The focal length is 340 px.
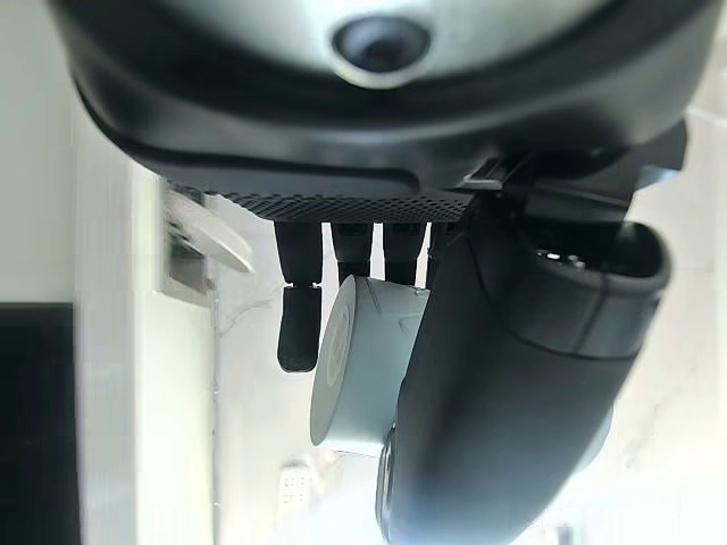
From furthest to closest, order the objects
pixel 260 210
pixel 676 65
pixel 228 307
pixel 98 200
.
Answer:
pixel 228 307, pixel 98 200, pixel 260 210, pixel 676 65

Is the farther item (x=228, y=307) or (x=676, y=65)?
(x=228, y=307)

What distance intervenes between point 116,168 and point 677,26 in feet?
0.968

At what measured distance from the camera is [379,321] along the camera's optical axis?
0.386 ft

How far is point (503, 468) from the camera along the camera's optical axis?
0.067 meters

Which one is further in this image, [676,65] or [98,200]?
[98,200]

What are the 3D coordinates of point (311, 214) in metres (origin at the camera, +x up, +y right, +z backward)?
(0.024, -0.023, -0.115)

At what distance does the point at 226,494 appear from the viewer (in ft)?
2.362

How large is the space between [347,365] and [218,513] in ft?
2.676

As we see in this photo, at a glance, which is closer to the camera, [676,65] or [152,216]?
[676,65]

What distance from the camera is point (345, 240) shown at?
5.99 inches

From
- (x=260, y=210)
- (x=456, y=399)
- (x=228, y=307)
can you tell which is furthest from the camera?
(x=228, y=307)

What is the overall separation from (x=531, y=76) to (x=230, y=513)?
2.979 ft

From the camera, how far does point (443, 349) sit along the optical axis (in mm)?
66

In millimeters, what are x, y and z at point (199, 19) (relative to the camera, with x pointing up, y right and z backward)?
(32, -21, -41)

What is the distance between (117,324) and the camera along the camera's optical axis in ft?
0.771

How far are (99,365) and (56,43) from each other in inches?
9.51

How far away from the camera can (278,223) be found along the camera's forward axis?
0.443ft

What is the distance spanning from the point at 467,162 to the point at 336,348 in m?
0.090

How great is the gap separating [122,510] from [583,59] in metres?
0.332

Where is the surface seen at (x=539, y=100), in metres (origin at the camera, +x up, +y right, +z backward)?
(0.024, 0.021, -0.044)

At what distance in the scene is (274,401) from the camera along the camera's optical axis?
2.490ft

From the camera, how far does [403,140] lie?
50 mm
